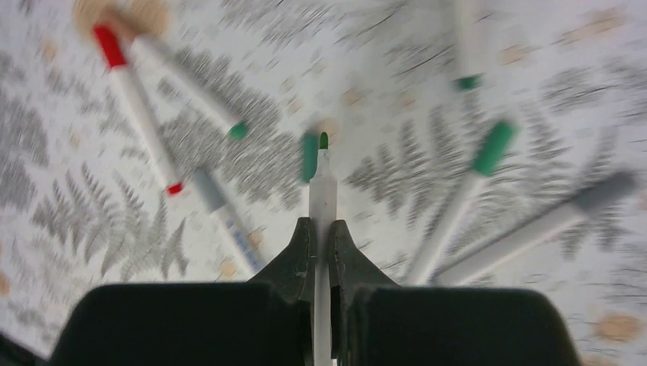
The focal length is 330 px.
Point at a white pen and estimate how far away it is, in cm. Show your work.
Location: (124, 80)
Edges: (95, 25), (179, 190)
Apparent span = sqrt((179 - 95)^2 + (190 - 25)^2) = 185 px
Real span ≈ 12.3 cm
Distance = focal length * real span / apparent span = 330 * 12.3 / 185 = 21.9 cm
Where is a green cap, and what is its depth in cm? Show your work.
Location: (497, 140)
Edges: (480, 173), (507, 122)
Apparent span = sqrt((507 - 480)^2 + (173 - 122)^2) = 58 px
Real span ≈ 3.1 cm
Distance = focal length * real span / apparent span = 330 * 3.1 / 58 = 17.6 cm
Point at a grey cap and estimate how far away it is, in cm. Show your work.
Location: (210, 192)
Edges: (198, 168), (217, 208)
Apparent span = sqrt((217 - 198)^2 + (208 - 168)^2) = 44 px
Real span ≈ 3.2 cm
Distance = focal length * real span / apparent span = 330 * 3.2 / 44 = 24.0 cm
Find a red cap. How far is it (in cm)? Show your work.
Location: (104, 34)
Edges: (101, 24), (118, 65)
Apparent span = sqrt((118 - 101)^2 + (65 - 24)^2) = 44 px
Real span ≈ 2.9 cm
Distance = focal length * real span / apparent span = 330 * 2.9 / 44 = 21.8 cm
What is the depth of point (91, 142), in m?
0.253
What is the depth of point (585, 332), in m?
0.200
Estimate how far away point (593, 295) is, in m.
0.194
